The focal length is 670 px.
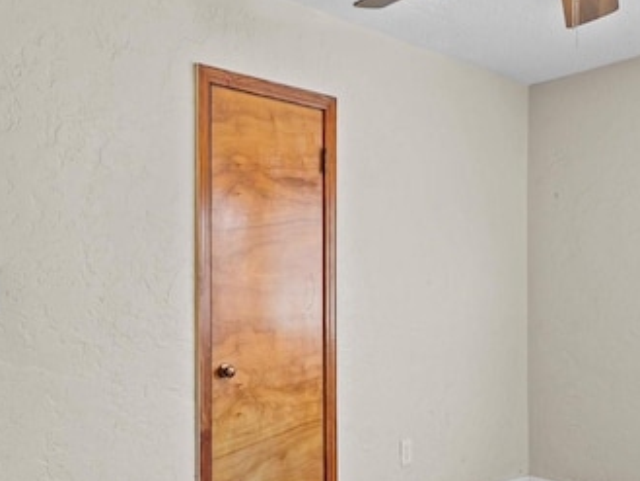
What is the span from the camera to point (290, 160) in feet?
9.98

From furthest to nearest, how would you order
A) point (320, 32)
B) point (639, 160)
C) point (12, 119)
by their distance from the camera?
point (639, 160) > point (320, 32) > point (12, 119)

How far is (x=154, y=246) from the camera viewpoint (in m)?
2.52

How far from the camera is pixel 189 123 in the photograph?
267 cm

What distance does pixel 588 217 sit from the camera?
161 inches

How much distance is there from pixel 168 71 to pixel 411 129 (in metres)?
1.49

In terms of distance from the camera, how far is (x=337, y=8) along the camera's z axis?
3.19 meters

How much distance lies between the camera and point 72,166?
2.31 meters

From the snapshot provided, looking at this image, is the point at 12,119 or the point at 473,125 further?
the point at 473,125

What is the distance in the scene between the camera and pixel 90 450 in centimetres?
228

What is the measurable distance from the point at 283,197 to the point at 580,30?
172 centimetres

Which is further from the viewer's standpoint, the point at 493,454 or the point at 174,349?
the point at 493,454

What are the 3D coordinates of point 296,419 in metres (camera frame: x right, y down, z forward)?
(-0.11, 0.81, 2.99)

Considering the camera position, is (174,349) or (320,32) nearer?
(174,349)

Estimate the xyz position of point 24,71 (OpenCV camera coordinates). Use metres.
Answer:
(-1.00, -0.57, 2.21)

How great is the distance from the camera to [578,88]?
4.19 m

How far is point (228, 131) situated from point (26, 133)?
0.87 m

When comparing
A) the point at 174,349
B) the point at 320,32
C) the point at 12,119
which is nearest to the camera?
the point at 12,119

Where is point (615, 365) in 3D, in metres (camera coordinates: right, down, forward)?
(1.63, 0.71, 3.93)

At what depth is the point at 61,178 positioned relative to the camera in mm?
2272

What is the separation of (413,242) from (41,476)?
86.3 inches

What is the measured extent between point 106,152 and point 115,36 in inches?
17.1

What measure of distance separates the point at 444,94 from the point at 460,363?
149 centimetres
